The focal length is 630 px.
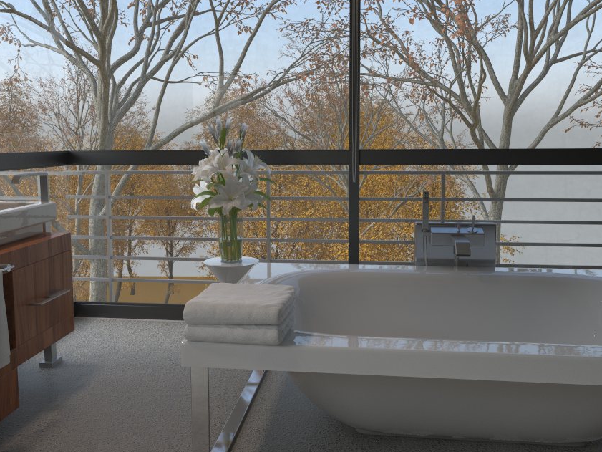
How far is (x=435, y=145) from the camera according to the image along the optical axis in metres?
18.6

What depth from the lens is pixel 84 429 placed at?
253 cm

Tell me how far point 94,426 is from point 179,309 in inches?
59.4

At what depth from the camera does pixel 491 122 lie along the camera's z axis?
5.32 meters

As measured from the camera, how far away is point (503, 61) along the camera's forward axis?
17.5 ft

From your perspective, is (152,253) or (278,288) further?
(152,253)

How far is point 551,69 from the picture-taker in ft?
17.3

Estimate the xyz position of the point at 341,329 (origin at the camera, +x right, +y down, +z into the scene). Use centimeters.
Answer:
(19, 49, 302)

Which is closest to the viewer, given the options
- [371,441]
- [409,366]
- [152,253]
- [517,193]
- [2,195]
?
[409,366]

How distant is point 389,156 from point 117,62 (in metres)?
15.4

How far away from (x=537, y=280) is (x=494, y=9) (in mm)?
3163

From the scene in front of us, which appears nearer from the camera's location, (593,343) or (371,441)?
(371,441)

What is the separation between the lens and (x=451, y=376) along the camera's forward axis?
195 cm

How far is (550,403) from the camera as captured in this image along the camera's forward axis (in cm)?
219

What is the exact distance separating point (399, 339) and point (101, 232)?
630 inches

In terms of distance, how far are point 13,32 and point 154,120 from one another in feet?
36.8

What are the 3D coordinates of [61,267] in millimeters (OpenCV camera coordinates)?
(-1116, 194, 2939)

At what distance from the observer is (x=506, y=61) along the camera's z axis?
531cm

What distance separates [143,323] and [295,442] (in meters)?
1.84

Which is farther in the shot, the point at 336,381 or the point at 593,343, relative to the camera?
the point at 593,343

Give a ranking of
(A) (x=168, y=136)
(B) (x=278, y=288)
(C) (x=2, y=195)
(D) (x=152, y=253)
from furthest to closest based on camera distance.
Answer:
(A) (x=168, y=136), (C) (x=2, y=195), (D) (x=152, y=253), (B) (x=278, y=288)

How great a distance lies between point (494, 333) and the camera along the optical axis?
2.97 metres

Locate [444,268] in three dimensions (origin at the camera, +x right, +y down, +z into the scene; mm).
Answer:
(709, 209, 3175)
